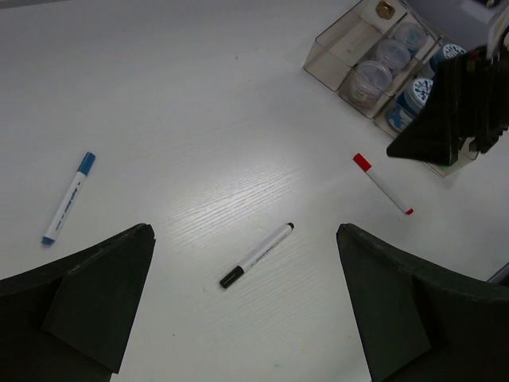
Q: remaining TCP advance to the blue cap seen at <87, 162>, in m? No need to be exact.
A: 0.19 meters
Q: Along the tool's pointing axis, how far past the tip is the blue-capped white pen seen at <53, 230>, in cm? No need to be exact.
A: 11 centimeters
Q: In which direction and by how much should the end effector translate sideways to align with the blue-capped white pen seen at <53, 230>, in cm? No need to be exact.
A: 22 centimeters left
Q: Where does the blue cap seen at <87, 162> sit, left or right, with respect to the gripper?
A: Left
